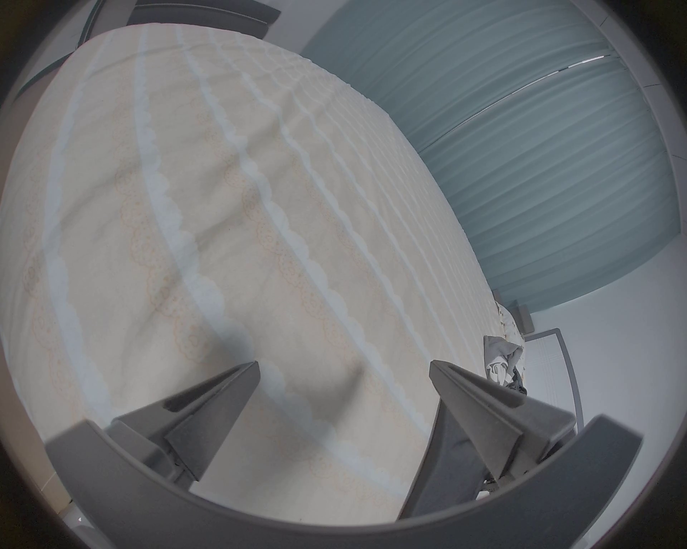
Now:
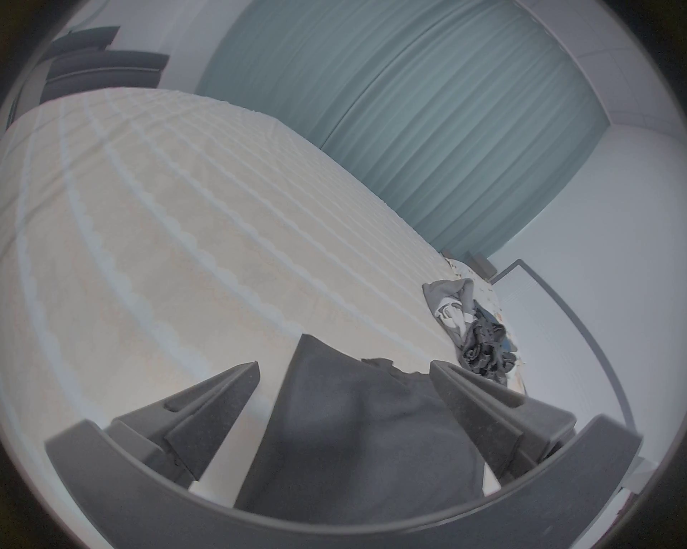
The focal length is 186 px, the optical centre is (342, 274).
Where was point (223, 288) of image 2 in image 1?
[419, 353]
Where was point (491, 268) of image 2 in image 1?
[530, 325]
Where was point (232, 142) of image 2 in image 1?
[381, 158]
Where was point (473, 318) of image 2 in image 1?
[511, 380]
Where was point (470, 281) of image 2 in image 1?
[520, 348]
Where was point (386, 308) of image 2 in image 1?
[469, 361]
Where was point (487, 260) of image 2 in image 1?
[529, 316]
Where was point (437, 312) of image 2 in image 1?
[488, 366]
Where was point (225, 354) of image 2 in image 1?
[421, 402]
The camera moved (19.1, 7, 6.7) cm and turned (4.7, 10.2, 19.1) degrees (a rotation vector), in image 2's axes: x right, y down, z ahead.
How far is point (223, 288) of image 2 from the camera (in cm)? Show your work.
Match in image 1: (419, 353)
Lens distortion: too large to triangulate
Estimated depth ≈ 14.8 cm
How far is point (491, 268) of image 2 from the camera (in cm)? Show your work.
Match in image 1: (530, 325)
Lens distortion: too large to triangulate
Estimated depth ≈ 126.2 cm
